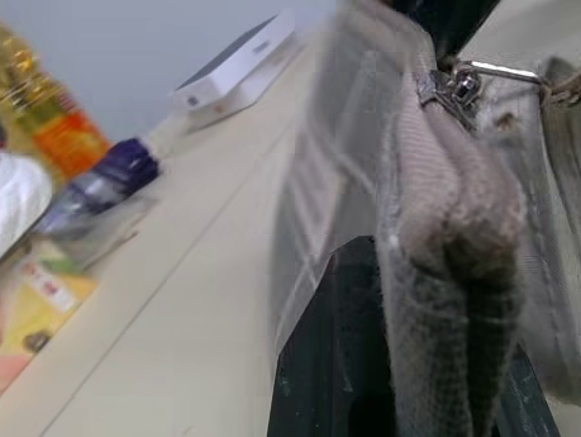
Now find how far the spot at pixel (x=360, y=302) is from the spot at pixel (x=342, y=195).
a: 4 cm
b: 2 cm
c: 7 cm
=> c
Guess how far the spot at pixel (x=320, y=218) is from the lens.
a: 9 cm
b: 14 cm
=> b
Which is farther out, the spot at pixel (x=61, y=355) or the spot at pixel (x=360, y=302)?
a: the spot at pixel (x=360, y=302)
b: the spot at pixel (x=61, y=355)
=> b
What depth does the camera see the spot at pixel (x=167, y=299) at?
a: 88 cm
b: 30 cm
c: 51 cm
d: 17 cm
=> b
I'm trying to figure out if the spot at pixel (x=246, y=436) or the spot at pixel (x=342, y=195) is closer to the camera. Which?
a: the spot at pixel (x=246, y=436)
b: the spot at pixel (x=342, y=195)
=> b
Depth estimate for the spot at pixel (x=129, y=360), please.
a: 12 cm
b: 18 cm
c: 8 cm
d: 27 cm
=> d
